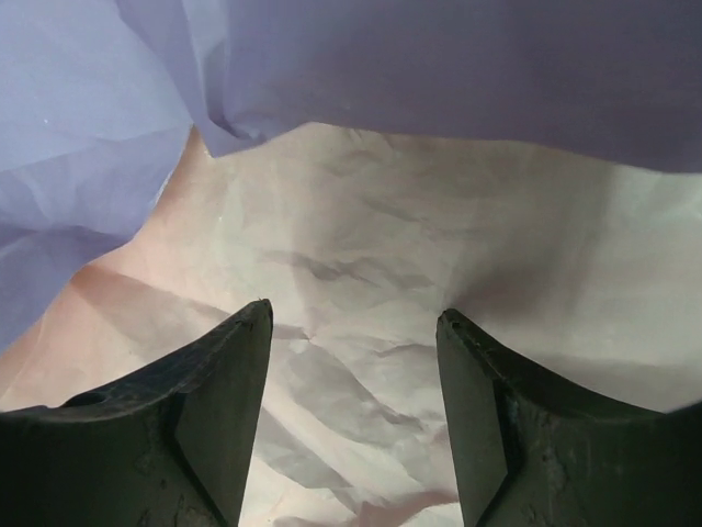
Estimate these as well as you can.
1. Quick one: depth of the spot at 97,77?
14.2cm
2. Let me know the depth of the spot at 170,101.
14.9cm
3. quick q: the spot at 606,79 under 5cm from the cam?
no
